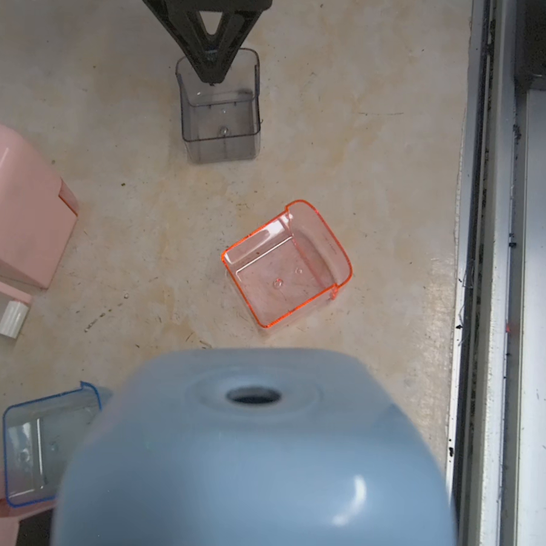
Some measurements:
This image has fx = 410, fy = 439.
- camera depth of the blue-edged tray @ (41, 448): 23 centimeters
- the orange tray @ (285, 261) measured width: 7 centimeters
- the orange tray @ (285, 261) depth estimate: 25 centimeters
